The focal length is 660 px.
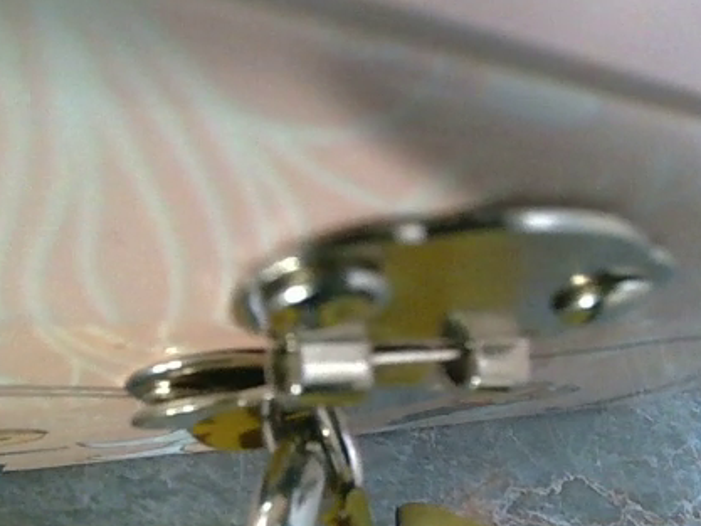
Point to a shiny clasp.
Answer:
(454, 274)

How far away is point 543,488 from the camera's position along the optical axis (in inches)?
5.00

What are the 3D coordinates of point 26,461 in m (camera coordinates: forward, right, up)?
(0.083, -0.042, -0.025)

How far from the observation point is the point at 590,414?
5.56 inches

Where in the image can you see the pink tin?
(69, 148)

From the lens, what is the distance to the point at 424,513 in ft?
0.283

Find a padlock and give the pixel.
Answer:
(283, 521)

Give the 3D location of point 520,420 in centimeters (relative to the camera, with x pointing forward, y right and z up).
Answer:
(13.1, 3.4, -3.2)

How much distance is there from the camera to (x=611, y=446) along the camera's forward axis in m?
0.141

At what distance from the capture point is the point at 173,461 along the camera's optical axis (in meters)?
0.096

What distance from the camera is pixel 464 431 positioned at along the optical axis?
0.123 m

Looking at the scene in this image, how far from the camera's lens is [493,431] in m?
0.127

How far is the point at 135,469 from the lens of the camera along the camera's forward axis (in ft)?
0.304
